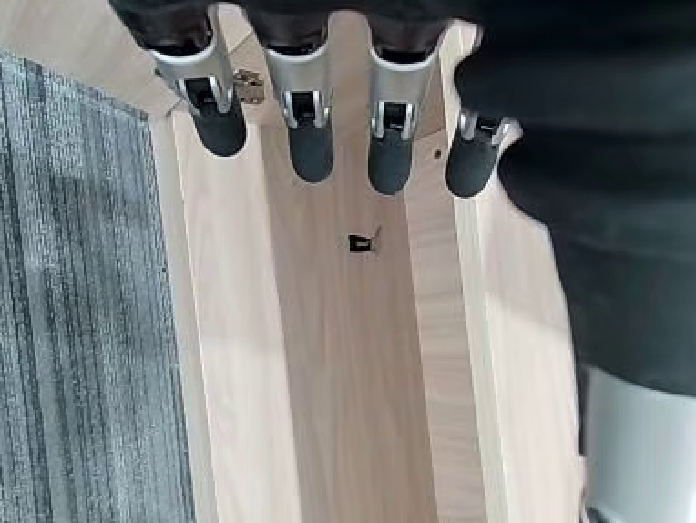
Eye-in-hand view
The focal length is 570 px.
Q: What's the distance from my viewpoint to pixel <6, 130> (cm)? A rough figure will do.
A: Somewhere near 57 centimeters.
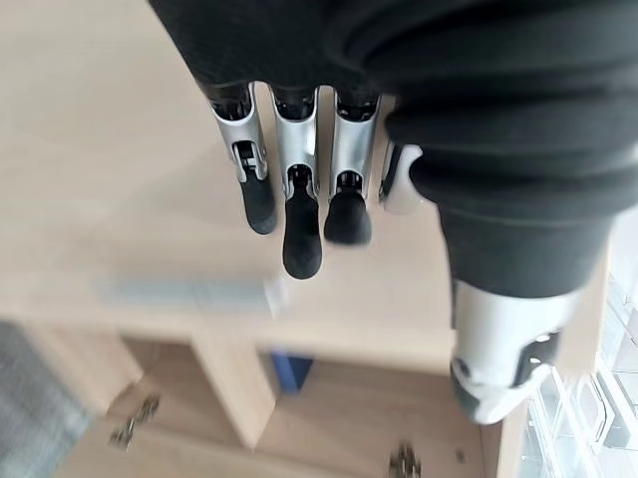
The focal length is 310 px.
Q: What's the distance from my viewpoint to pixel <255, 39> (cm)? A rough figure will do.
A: Somewhere near 6 centimeters.
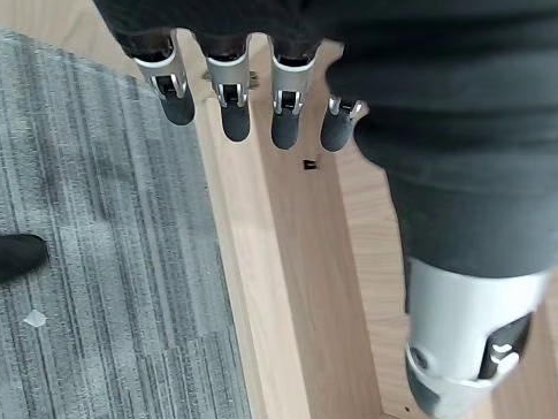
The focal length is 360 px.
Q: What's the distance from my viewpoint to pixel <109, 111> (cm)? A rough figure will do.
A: Somewhere near 63 centimeters.
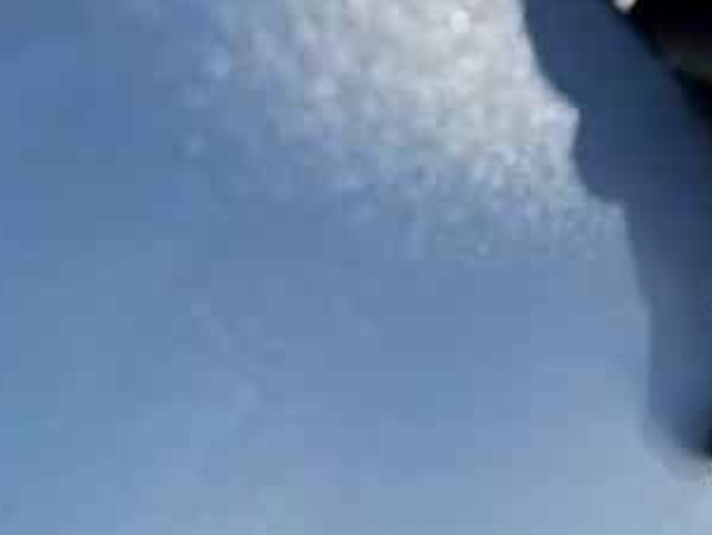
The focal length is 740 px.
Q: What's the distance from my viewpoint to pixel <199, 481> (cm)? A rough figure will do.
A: Somewhere near 7 centimeters.
